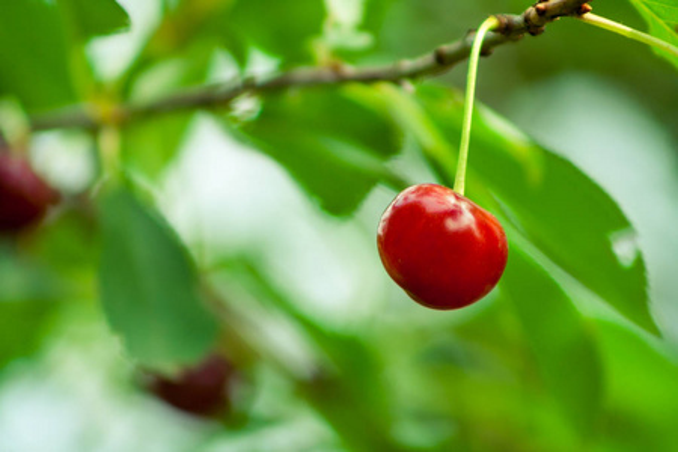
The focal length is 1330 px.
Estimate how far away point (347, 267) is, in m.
0.408
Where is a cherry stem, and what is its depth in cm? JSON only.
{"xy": [469, 101], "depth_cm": 19.0}
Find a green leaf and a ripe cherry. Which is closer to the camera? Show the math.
Green leaf: pixel (544, 201), depth ≈ 22.2 cm
Ripe cherry: pixel (442, 246), depth ≈ 18.1 cm
Compare the depths: 18.1 < 22.2
Closer to the camera: ripe cherry
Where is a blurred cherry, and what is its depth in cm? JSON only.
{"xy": [198, 387], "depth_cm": 32.3}
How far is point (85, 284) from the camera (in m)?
0.348
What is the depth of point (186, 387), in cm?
32.6
